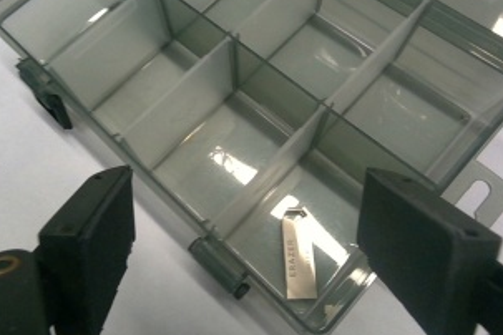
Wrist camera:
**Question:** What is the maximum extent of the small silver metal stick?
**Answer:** 3.8 cm

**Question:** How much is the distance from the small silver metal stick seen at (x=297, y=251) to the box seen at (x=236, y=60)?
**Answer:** 8.7 cm

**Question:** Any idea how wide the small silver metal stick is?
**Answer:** 1.2 cm

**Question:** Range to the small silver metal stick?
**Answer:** 15.3 cm

